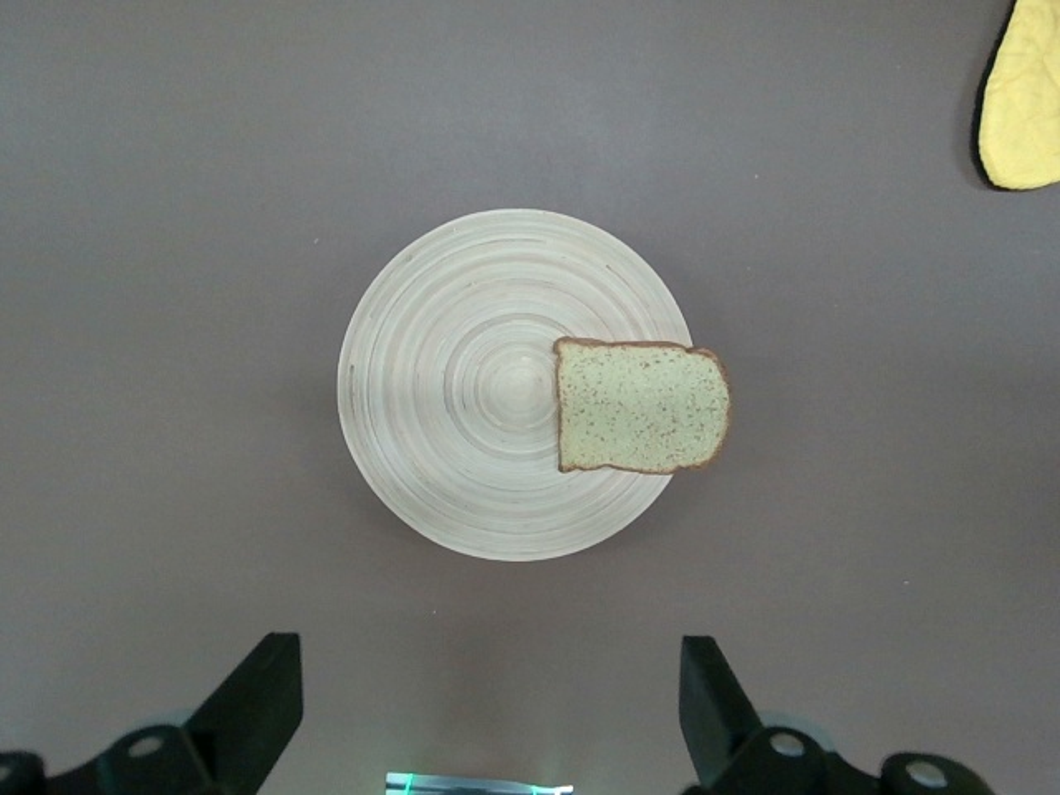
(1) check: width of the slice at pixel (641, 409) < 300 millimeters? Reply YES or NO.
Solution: YES
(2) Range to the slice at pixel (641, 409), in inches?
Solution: 20.8 inches
